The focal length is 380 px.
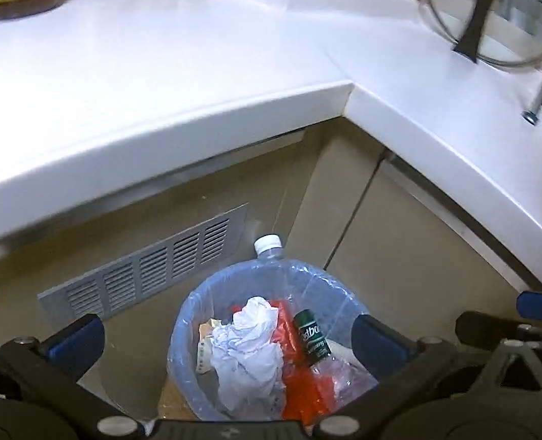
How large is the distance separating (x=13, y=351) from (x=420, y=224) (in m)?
0.366

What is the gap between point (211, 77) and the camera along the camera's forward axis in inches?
11.99

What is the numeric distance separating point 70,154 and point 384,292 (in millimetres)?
370

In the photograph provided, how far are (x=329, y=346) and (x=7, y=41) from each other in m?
0.523

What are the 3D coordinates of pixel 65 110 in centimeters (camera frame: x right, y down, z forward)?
(-14.6, -8.0, 23.6)

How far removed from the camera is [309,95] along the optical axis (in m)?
0.320

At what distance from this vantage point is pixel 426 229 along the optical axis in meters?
0.365

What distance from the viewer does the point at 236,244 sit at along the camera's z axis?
444 mm

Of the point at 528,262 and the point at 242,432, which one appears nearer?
the point at 242,432

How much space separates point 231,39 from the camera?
0.383 m

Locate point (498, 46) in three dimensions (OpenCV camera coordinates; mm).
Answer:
(508, -374, 659)

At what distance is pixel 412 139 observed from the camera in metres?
0.317

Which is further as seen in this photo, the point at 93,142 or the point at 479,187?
the point at 479,187

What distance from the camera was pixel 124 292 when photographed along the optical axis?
0.351 metres

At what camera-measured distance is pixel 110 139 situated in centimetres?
22.2

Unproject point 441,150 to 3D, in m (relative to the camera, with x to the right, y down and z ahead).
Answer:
(0.147, -0.059, 0.300)

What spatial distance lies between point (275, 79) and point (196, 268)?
0.221 m

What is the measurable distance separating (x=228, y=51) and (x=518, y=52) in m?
0.675

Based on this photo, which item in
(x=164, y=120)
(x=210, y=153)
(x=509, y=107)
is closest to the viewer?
(x=164, y=120)

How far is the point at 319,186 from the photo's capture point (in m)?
0.458

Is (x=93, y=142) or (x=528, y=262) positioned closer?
(x=93, y=142)

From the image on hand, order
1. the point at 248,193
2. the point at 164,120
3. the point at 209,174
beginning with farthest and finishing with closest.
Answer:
1. the point at 248,193
2. the point at 209,174
3. the point at 164,120

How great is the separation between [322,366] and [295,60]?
0.336 m
